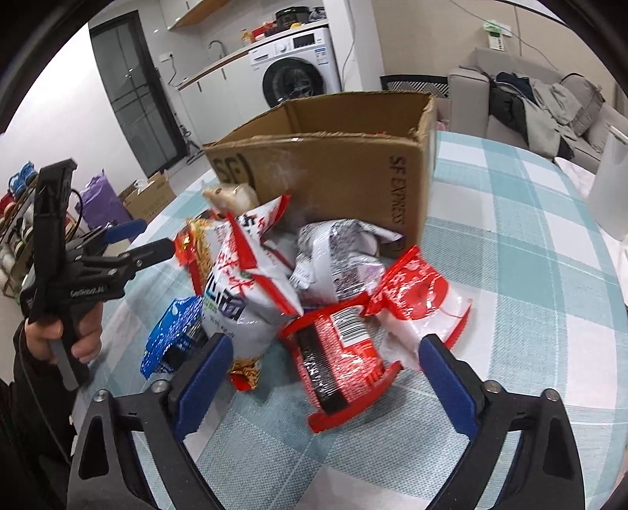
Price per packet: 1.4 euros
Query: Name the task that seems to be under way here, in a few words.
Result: Sorting or packing snack packets
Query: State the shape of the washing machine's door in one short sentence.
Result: The washing machine's door is round.
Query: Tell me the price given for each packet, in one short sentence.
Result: Each packet costs 1.4 euros.
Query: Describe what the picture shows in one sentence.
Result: A hand-held gripper faces a pile of crumpled snack packets beside an open cardboard box on a checked tablecloth, with another gripper held in a person's hand at the left and a kitchen and sofa in the background.
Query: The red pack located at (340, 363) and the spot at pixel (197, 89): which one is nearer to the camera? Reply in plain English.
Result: Closer: the red pack located at (340, 363)
